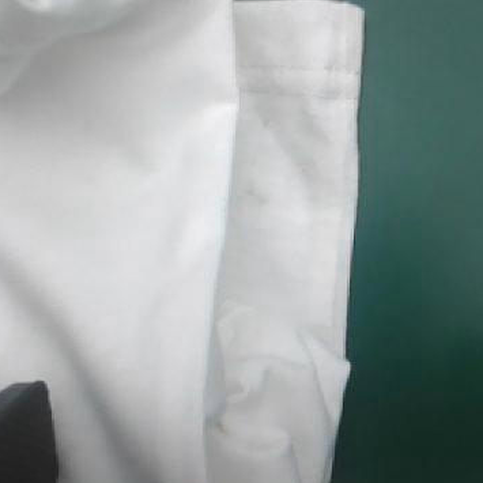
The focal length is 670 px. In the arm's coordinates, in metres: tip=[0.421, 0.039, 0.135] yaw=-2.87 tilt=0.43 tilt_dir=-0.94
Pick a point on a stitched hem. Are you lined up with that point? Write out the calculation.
Stitched hem: at (297, 67)
Spot straight below the gripper: (296, 397)
Error right in the picture ≈ -0.002 m
Error up in the picture ≈ 0.081 m
Picture right, in the arm's axes = (cos(yaw), sin(yaw)) = (cos(-2.87), sin(-2.87)) = (-0.963, -0.268)
Picture up, in the arm's axes = (-sin(yaw), cos(yaw)) = (0.268, -0.963)
Move = error right × picture right + error up × picture up = -0.002 × (-0.963, -0.268) + 0.081 × (0.268, -0.963) = (0.024, -0.077) m
Goal = tip + move = (0.421, 0.039) + (0.024, -0.077) = (0.445, -0.038) m
Length of the move = √(0.024² + (-0.077)²) = 0.081 m
Lined up (within 0.02 m)? 0.081 ≥ 0.02, so no
